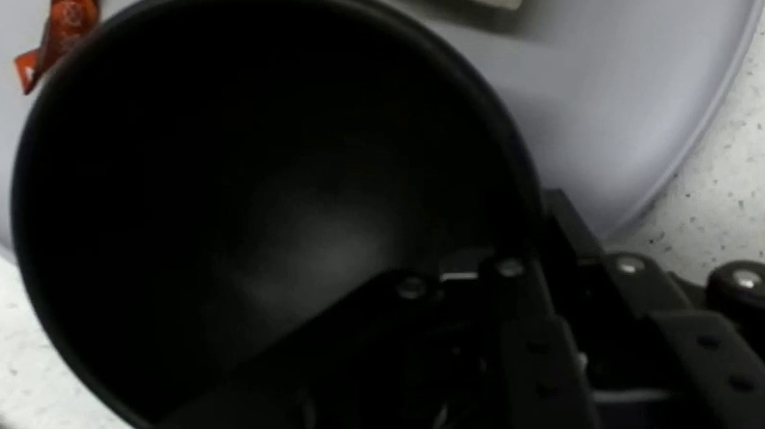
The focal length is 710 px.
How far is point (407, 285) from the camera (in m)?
0.121
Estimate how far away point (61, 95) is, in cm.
14.7
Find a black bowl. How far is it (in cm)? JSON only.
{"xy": [238, 170], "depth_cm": 18.8}
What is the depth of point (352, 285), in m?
0.196
